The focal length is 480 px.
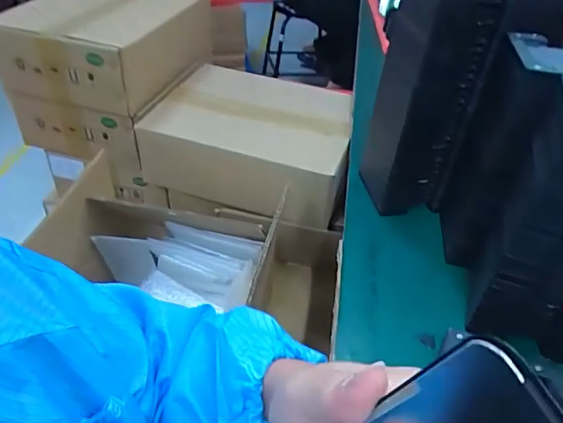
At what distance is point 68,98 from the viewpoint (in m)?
0.99

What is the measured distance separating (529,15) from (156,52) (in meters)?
0.79

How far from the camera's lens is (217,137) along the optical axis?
93.7 cm

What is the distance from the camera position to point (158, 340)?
393 mm

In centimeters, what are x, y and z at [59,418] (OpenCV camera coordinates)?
(-12.6, 11.8, 27.6)

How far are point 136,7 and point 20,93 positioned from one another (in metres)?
0.33

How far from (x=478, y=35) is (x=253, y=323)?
48.2 centimetres

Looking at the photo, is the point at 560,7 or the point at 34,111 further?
the point at 34,111

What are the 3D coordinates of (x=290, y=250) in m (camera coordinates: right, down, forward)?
(0.020, 0.086, 1.065)

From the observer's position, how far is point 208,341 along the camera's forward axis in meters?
0.34

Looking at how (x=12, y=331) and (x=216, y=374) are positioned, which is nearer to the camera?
(x=12, y=331)

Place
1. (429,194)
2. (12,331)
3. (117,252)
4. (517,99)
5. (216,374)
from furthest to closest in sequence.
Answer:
(117,252), (429,194), (517,99), (216,374), (12,331)

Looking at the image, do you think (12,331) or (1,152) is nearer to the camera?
(12,331)

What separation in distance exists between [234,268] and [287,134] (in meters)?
0.31

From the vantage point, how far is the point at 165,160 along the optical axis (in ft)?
3.24

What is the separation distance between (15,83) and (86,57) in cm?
22.6

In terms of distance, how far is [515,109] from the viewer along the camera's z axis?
1.752 ft

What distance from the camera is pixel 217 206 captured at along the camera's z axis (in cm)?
101.4

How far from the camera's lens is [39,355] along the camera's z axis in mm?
278

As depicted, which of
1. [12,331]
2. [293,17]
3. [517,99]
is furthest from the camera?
[293,17]

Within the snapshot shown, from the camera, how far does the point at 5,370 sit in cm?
25.8

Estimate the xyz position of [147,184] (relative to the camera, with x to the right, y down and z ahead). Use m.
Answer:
(-0.300, -0.060, 1.086)

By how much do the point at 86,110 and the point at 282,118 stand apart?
410mm
